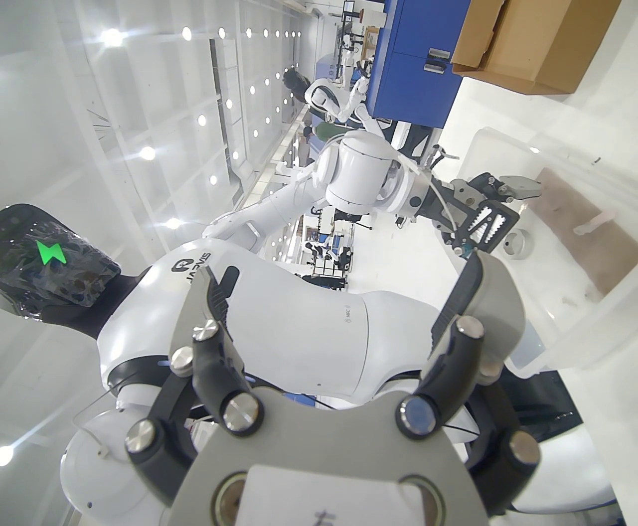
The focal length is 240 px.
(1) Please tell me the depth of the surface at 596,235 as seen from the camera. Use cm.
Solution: 26.7 cm
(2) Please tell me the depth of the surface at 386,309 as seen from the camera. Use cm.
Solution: 49.3 cm
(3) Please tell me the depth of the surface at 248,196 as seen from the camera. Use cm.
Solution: 574.7 cm
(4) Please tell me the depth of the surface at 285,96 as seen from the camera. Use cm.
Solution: 627.1 cm
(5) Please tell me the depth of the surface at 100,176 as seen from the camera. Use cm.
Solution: 272.6 cm
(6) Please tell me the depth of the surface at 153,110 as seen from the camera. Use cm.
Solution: 329.3 cm
